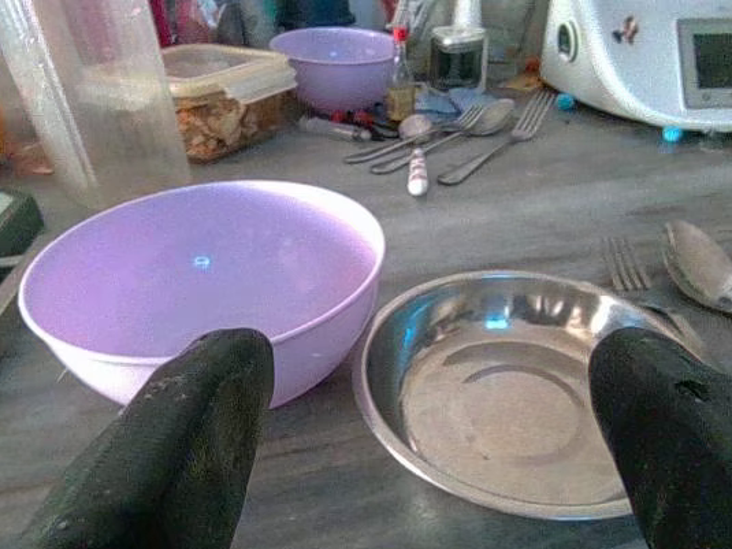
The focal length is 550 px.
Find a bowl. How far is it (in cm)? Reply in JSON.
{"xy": [277, 259], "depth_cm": 27.2}
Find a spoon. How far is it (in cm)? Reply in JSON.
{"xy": [702, 270], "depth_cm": 30.1}
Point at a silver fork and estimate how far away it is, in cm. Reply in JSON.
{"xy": [541, 101], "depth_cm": 60.3}
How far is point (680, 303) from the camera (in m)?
0.298
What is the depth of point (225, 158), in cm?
47.4
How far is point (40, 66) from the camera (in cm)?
31.2
